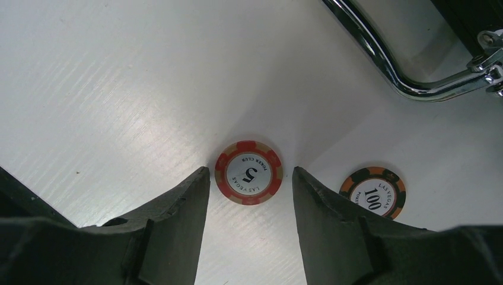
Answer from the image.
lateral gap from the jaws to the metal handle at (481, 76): right: 10.0 centimetres
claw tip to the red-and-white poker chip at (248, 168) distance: 0.3 centimetres
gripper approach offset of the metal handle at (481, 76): 1.0 centimetres
